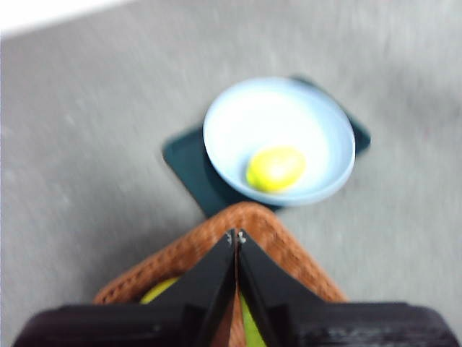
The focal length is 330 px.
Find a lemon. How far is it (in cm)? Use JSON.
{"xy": [276, 167], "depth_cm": 38.0}
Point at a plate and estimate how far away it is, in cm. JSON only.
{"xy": [238, 122], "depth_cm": 48.0}
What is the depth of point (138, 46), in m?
0.568
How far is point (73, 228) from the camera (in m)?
0.383
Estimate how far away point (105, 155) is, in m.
0.441
